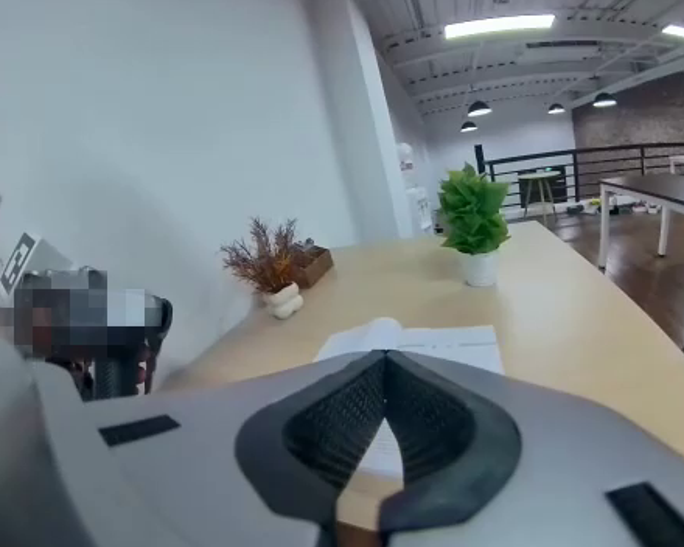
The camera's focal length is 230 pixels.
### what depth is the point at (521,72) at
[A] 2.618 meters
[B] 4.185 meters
[A] 2.618 meters

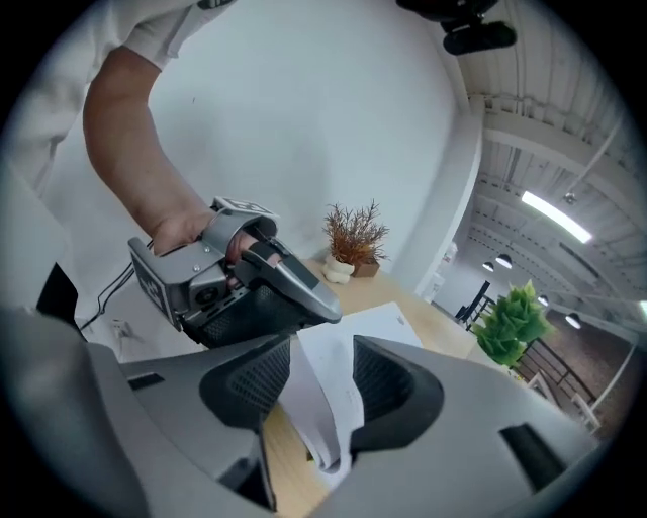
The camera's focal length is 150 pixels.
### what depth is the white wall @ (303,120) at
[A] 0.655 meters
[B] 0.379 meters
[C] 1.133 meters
[B] 0.379 meters

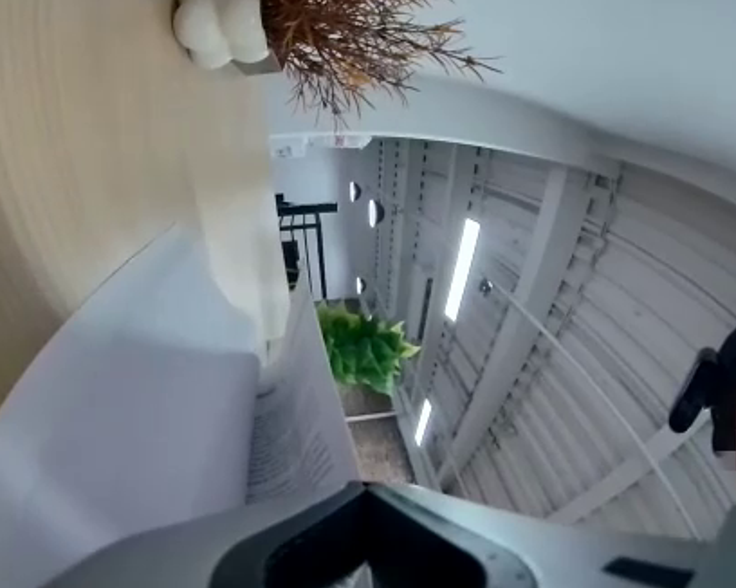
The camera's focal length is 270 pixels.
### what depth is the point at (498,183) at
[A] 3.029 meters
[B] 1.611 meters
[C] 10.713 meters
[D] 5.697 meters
[A] 3.029 meters

